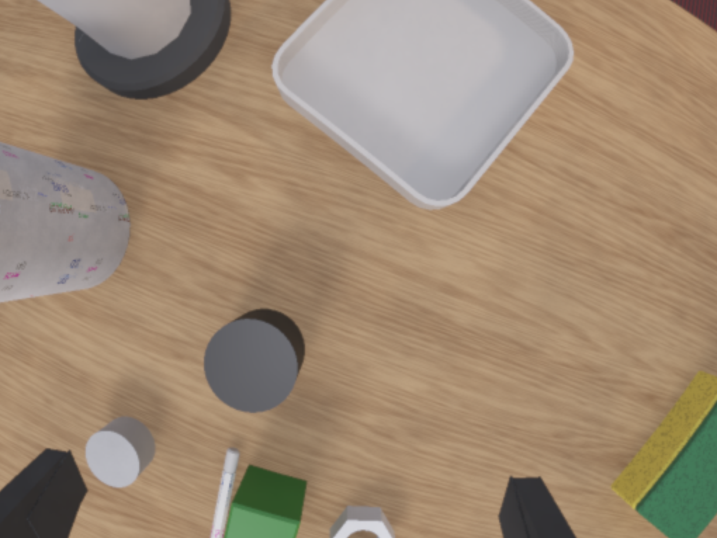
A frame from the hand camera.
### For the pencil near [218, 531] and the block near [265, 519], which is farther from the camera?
The pencil

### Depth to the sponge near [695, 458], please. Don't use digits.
Nine inches

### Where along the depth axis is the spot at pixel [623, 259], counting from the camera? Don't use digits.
Ten inches

